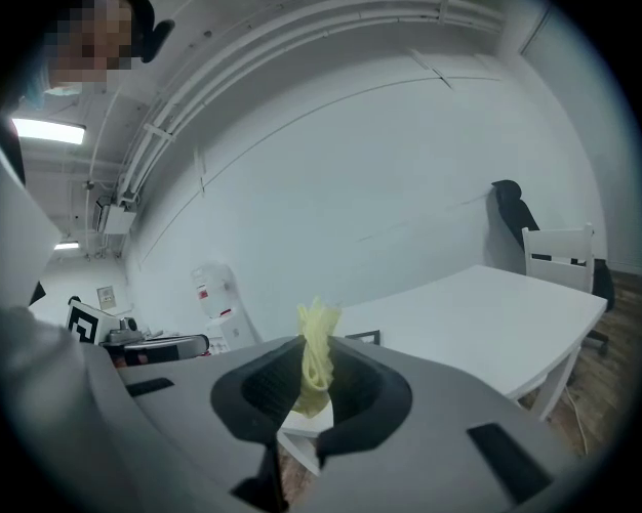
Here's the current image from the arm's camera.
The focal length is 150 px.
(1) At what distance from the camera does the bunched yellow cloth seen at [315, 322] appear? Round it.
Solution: Approx. 11 cm
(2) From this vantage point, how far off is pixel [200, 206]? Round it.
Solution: Approx. 133 cm
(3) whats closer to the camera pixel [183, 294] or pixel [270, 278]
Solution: Pixel [270, 278]
